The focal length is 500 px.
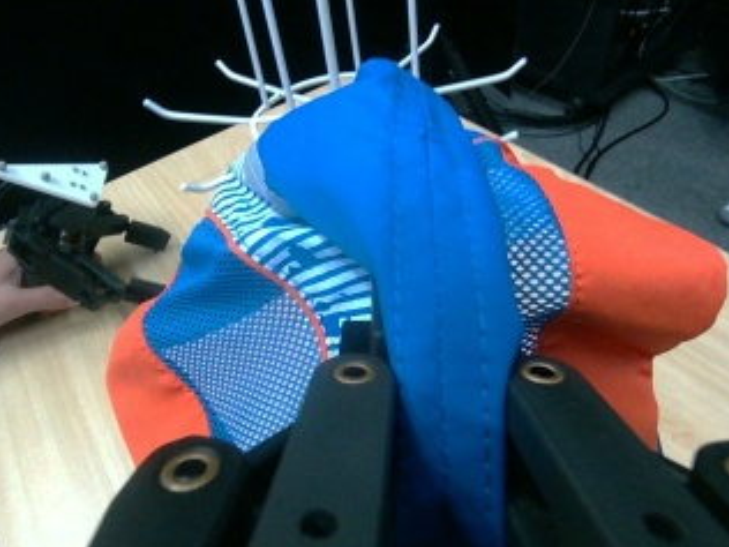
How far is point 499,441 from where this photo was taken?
7.3 centimetres

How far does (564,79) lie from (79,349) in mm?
1744

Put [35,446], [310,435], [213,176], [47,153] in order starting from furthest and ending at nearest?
[47,153] > [213,176] > [35,446] > [310,435]

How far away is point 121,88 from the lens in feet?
4.786

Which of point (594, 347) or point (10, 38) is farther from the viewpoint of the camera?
point (10, 38)

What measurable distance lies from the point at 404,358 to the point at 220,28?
1.661m

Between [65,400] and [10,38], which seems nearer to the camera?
[65,400]

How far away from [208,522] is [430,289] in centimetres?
4.6

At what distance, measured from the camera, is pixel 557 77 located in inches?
68.17

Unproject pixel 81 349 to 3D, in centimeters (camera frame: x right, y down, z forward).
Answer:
(-25.6, 6.9, 45.4)

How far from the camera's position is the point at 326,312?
0.395ft

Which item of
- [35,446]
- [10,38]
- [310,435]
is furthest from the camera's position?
[10,38]

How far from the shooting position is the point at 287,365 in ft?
0.395

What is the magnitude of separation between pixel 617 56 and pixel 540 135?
1.130 feet

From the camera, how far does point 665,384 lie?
370 millimetres

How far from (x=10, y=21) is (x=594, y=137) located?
66.31 inches

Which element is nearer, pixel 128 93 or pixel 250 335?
pixel 250 335

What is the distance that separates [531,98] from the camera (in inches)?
72.10

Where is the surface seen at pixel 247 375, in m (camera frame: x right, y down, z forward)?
(-0.029, 0.025, 0.124)

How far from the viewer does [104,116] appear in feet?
4.866

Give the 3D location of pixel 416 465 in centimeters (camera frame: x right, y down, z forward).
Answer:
(0.8, 2.8, 7.3)

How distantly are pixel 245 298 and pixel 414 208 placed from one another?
0.062 m

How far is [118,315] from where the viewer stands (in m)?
0.479
